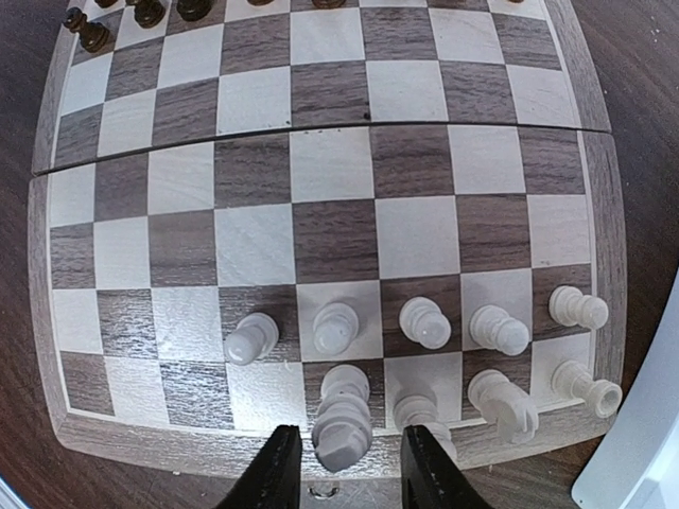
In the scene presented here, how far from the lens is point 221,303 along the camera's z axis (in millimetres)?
131

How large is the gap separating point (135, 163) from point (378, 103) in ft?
0.342

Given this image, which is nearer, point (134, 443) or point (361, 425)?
point (361, 425)

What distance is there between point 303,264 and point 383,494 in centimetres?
12.4

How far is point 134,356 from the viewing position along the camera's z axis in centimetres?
13.2

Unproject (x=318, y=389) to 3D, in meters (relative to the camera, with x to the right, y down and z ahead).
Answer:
(-0.010, 0.053, 0.130)

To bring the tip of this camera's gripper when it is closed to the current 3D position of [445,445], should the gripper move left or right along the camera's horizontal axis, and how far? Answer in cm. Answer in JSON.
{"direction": "right", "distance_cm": 2.9}

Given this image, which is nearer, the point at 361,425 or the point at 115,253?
the point at 361,425

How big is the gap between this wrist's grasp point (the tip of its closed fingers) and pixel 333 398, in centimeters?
1.4

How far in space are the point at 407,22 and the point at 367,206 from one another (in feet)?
0.277

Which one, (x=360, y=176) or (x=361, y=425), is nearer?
(x=361, y=425)

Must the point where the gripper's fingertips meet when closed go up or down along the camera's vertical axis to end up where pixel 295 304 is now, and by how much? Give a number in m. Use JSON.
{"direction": "up", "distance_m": 0.035}

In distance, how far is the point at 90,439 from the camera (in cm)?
13.2

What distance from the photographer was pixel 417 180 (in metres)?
0.131

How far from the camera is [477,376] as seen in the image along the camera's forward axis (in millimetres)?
127

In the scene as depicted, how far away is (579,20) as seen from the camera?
0.157m

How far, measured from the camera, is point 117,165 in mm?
133

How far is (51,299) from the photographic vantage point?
13.3 centimetres

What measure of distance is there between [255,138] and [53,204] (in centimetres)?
10.8

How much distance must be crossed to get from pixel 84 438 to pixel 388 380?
0.509 feet

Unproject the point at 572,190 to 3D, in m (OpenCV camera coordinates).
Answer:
(0.096, -0.026, 0.129)

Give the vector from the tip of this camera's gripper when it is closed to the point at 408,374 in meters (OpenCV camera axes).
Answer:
(0.023, -0.008, 0.038)

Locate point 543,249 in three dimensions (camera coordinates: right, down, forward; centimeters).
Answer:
(7.9, -0.1, 12.9)

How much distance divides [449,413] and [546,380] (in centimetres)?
4.5

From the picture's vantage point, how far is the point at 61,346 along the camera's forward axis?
0.434ft
